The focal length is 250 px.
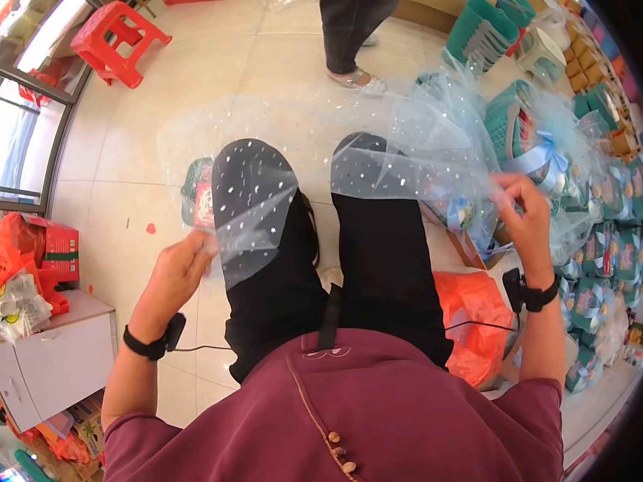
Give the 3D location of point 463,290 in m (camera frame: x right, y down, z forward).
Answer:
(0.393, 0.134, 0.587)

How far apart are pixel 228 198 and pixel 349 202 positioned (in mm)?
219

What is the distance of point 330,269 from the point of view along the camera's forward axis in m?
0.83

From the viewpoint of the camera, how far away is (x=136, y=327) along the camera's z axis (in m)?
0.24

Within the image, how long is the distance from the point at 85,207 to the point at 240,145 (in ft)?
3.80

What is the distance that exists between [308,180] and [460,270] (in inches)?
25.45

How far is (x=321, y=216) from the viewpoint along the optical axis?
802mm

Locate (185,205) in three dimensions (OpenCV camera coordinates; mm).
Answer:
(-425, -113, 689)

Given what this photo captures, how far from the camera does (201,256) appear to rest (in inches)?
11.47

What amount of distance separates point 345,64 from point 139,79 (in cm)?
102.7

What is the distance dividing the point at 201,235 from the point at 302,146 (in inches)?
23.30

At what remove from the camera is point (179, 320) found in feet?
1.05

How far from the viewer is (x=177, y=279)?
25.9 cm

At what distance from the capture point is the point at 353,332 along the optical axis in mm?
349

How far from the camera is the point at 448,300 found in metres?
0.64

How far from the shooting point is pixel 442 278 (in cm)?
69.7

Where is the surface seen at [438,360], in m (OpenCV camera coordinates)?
(0.201, 0.195, 0.345)
